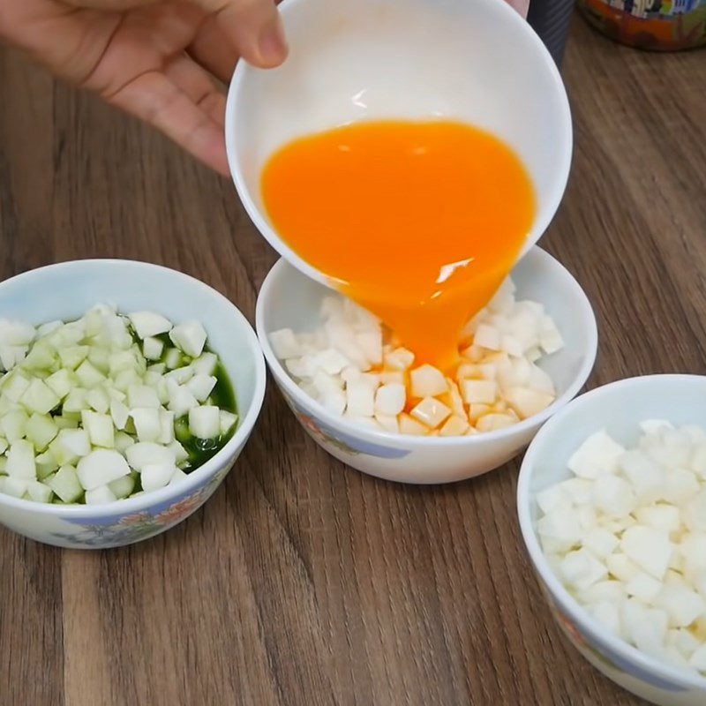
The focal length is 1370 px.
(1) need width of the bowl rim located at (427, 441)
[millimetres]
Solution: Somewhere near 102 mm.
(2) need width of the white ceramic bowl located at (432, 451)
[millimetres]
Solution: Somewhere near 105 mm.
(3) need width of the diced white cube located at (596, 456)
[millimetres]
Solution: Somewhere near 13 mm.
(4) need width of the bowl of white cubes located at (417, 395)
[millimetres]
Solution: Somewhere near 111 mm.
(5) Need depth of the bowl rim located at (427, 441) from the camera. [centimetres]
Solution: I'd estimate 43.3 cm.
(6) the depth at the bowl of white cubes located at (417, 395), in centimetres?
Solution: Approximately 47.2 cm.
